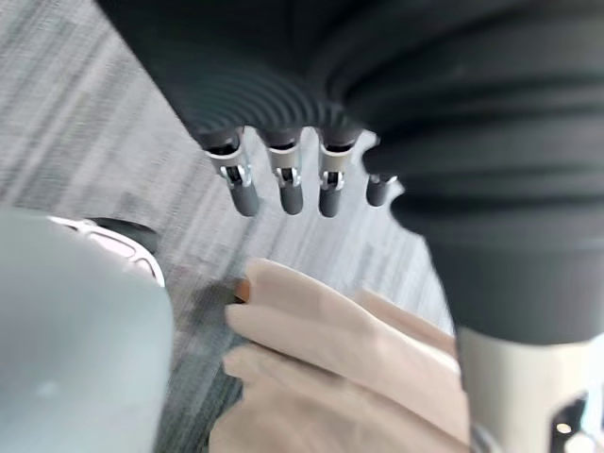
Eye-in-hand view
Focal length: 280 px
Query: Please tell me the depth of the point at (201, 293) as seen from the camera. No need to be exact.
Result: 57 cm
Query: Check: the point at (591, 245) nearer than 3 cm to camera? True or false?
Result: False
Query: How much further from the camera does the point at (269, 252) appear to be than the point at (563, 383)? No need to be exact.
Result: 57 cm
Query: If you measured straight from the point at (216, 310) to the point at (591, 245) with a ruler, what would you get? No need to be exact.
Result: 61 cm
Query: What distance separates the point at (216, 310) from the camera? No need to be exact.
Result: 59 cm
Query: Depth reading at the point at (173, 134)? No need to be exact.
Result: 54 cm
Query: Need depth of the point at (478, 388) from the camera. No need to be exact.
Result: 8 cm
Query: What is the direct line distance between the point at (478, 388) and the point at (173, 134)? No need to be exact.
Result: 60 cm
